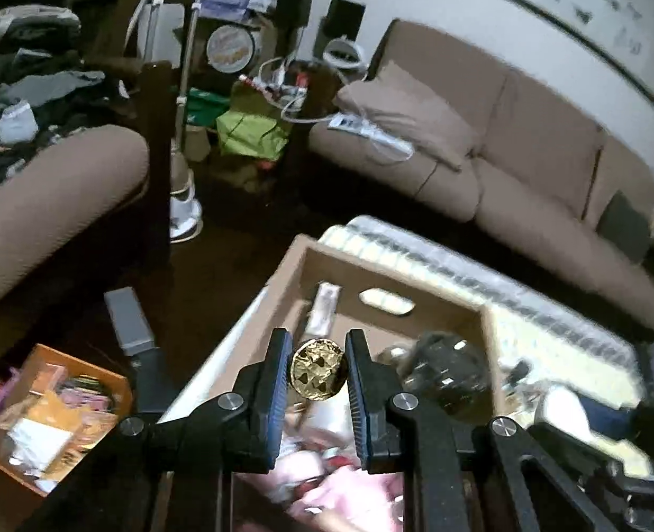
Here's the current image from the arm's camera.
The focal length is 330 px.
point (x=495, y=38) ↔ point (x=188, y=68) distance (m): 1.441
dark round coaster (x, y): Can't see any dark round coaster.
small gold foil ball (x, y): (x=319, y=376)
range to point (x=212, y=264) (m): 0.977
